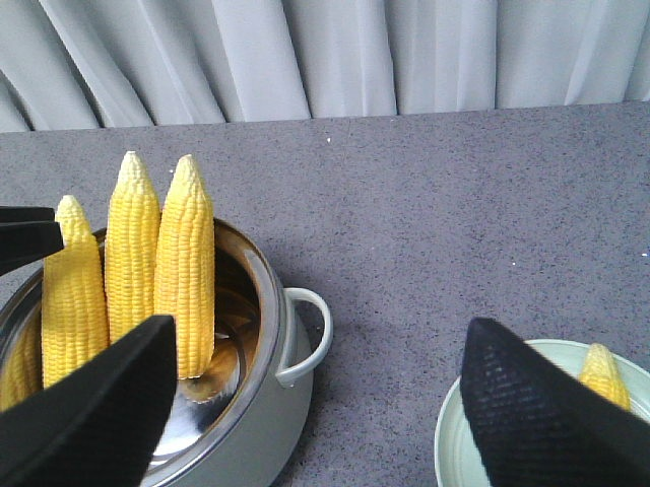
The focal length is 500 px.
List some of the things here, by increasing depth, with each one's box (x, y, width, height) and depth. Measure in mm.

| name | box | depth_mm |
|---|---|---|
| silver metal pot | [0, 220, 333, 267] | 321 |
| yellow corn cob | [579, 344, 52, 67] | 374 |
| yellow corn cob | [154, 155, 60, 223] | 396 |
| light green plate | [435, 339, 215, 148] | 396 |
| yellow corn cob | [0, 314, 41, 98] | 400 |
| yellow corn cob | [42, 196, 66, 192] | 401 |
| yellow corn cob | [105, 151, 55, 191] | 403 |

